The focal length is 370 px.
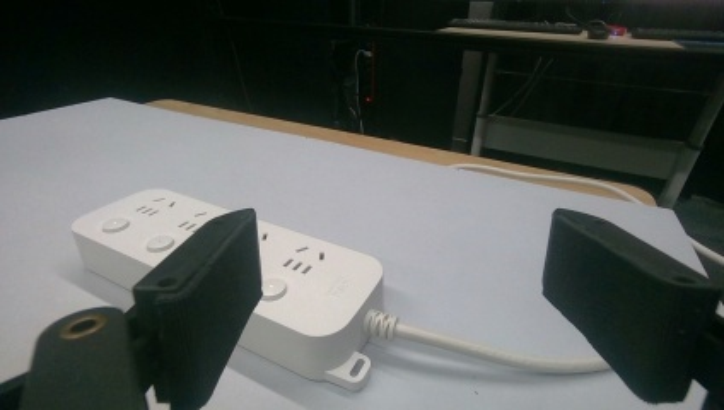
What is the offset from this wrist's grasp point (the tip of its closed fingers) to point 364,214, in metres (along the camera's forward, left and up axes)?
(0.211, 0.006, -0.002)

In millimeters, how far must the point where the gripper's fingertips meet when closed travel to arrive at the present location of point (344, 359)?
100

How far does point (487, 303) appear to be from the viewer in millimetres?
234

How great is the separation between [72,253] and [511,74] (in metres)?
1.914

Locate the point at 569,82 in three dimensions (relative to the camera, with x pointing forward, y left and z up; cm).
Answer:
(169.2, -95.4, 55.9)

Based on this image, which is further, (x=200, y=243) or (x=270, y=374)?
(x=270, y=374)

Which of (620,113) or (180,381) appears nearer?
(180,381)

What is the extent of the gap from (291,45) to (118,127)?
1.214 meters

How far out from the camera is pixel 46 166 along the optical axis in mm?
389

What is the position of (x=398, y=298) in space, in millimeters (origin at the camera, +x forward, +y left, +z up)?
(235, -24, -59)

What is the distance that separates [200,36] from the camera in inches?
53.78

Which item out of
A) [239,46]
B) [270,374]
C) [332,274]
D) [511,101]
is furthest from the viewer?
[511,101]

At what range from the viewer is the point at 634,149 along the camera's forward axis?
58.07 inches

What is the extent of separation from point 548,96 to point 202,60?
1.533 metres

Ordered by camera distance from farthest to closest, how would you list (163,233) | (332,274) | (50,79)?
1. (50,79)
2. (163,233)
3. (332,274)

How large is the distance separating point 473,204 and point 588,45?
2.788 feet

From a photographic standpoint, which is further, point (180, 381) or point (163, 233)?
point (163, 233)

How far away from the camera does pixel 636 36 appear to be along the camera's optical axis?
3.614 feet

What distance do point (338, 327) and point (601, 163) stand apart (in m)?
1.735

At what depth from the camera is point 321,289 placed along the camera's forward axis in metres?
0.194

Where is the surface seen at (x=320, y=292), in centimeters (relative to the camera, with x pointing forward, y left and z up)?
(19.2, 2.1, -4.6)

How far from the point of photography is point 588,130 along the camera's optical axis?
1553mm

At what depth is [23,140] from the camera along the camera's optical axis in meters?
0.454

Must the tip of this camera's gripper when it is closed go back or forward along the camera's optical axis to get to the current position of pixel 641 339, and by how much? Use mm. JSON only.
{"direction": "back", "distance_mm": 44}

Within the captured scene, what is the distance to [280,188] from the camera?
1.184ft

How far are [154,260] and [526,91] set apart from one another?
1.908 m

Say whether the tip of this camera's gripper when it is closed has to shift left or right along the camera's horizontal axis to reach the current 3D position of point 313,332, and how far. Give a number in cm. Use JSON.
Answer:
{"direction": "left", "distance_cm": 3.1}
